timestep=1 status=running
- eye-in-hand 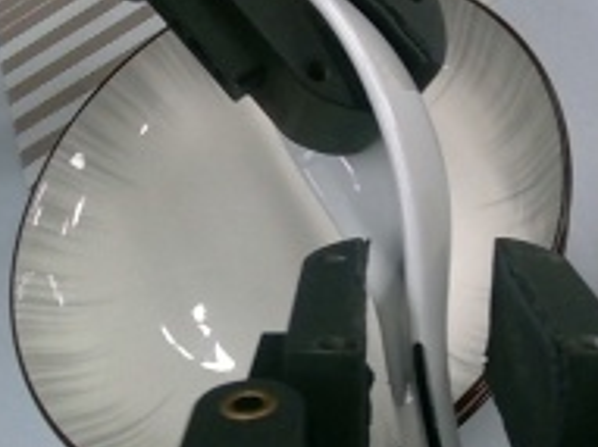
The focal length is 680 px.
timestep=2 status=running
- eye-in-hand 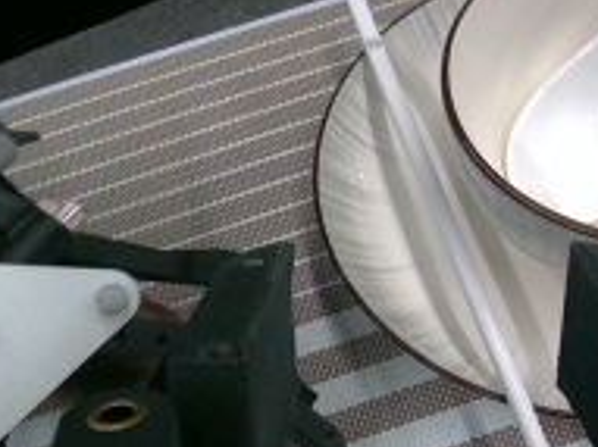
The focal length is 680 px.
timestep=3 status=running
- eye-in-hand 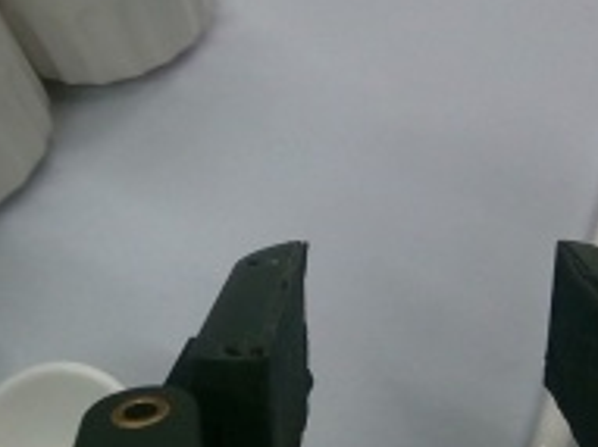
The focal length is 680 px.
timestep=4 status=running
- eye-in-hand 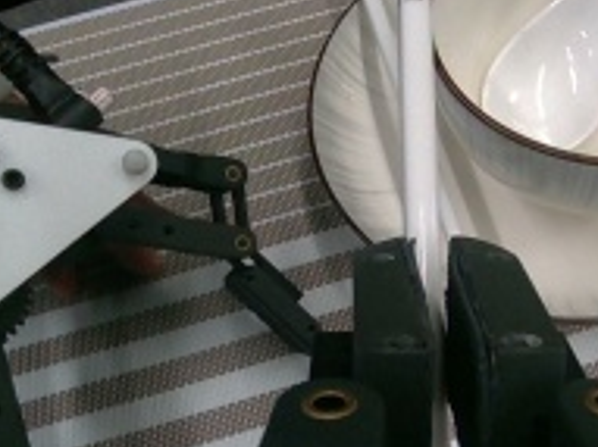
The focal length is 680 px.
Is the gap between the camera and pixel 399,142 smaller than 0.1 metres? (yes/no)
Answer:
No.
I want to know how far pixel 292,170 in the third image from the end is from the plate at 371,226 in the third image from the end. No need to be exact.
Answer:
About 0.05 metres.
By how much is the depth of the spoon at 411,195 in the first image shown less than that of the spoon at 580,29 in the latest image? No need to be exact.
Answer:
0.14 metres.
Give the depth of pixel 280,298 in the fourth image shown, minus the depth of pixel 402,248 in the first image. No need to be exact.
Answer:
0.12 metres.
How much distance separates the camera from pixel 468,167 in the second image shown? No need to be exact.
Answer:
About 0.18 metres.
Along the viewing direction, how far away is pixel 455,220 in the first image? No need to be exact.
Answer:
About 0.21 metres.
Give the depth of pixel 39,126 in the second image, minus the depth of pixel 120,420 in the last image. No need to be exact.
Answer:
0.07 metres.
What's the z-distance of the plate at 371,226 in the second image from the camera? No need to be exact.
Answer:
About 0.23 metres.
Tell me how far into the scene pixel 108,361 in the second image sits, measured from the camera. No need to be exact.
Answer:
About 0.18 metres.
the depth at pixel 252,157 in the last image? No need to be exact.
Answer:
About 0.29 metres.
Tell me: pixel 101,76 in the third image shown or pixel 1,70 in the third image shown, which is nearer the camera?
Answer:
Pixel 1,70 in the third image shown.
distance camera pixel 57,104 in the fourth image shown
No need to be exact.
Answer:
About 0.16 metres.
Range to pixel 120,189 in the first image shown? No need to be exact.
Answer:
About 0.26 metres.
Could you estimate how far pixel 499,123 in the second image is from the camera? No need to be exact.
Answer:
About 0.22 metres.
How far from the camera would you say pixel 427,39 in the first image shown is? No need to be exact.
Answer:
About 0.10 metres.
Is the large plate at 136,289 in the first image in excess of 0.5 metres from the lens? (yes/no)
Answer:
No.
